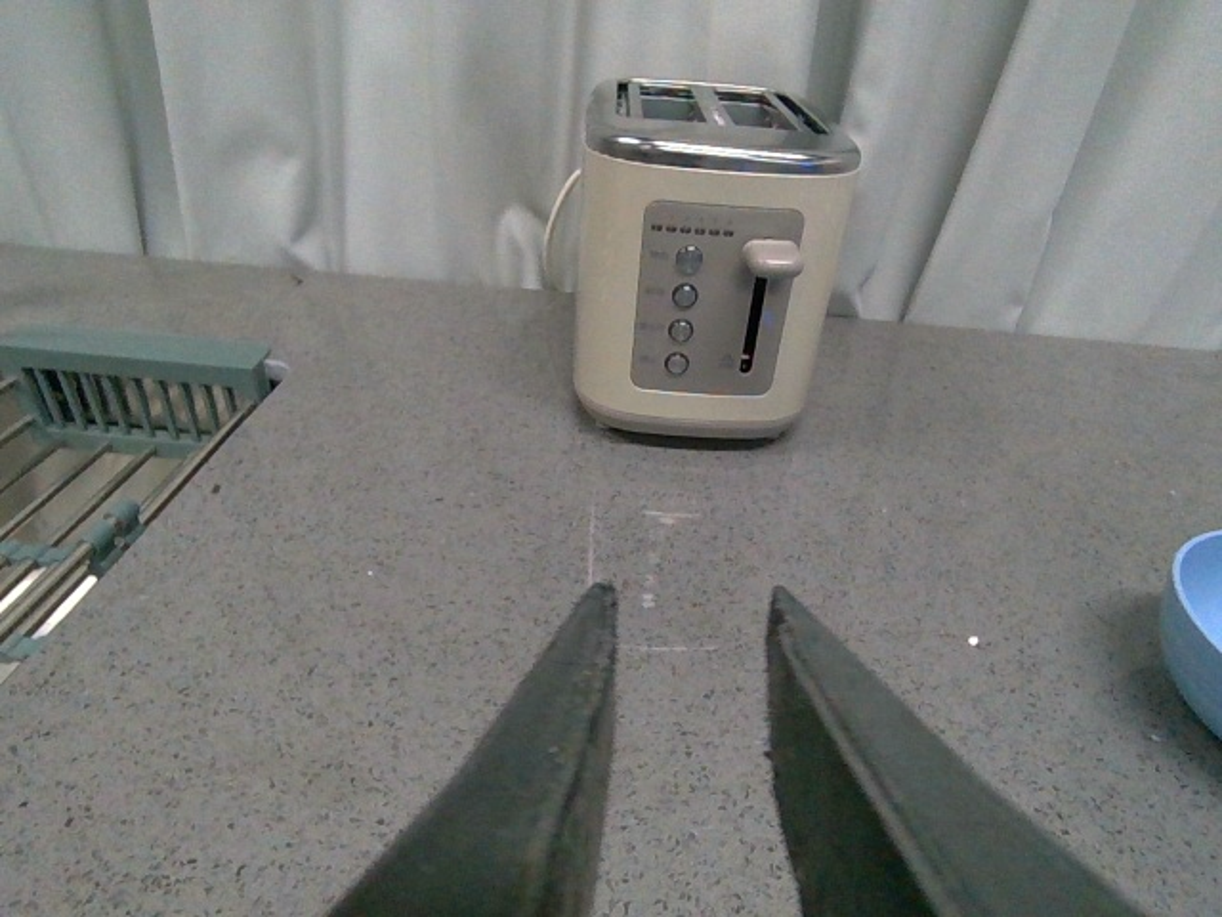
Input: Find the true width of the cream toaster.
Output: 14.4 centimetres
